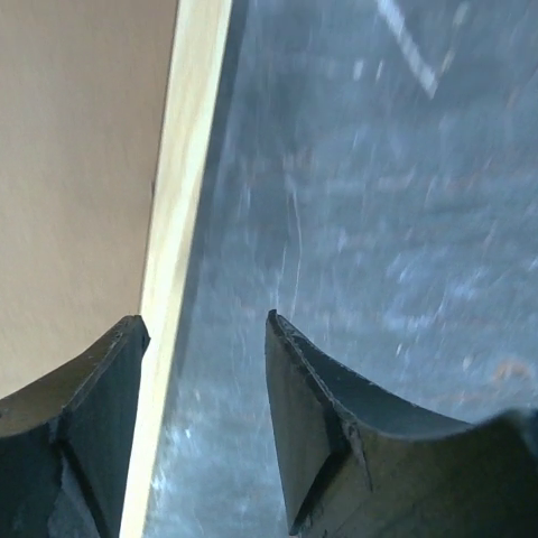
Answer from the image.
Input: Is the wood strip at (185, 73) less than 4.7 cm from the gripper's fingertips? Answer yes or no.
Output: no
